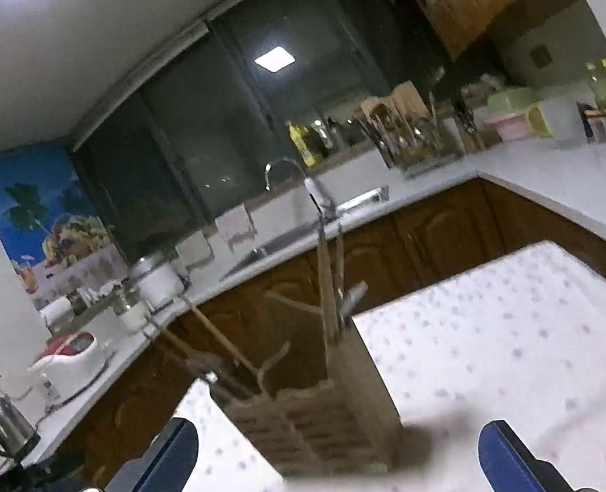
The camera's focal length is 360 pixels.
1. Guess how far the surface at x=408, y=307 is from the lens.
[A] 22.4 in [B] 11.4 in
A
2. Is the surface at x=541, y=418 at a shallower depth than the surface at x=543, y=333?
[A] No [B] Yes
B
3. For this image, determine the depth of the surface at x=189, y=105.
[A] 368.5 in [B] 172.6 in [C] 786.7 in [D] 80.8 in
D
4. Please estimate how far the surface at x=363, y=245 lies from the surface at x=408, y=307.
[A] 6.4 in [B] 13.8 in [C] 29.9 in
C
5. Which lies at a shorter distance from the camera: the surface at x=482, y=173 or the surface at x=349, y=386?
[A] the surface at x=349, y=386 [B] the surface at x=482, y=173
A
